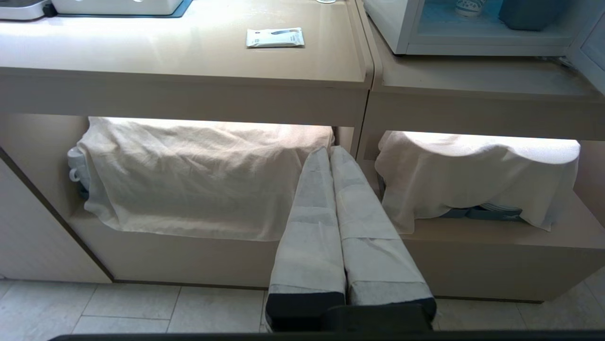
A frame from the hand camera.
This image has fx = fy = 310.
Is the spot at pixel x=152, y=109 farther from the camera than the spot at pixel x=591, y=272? no
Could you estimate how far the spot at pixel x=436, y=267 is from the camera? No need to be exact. 101 centimeters
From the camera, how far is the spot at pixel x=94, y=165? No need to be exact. 88 centimeters
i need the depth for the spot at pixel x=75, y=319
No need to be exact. 110 centimeters
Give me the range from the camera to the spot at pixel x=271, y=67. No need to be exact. 58 centimeters
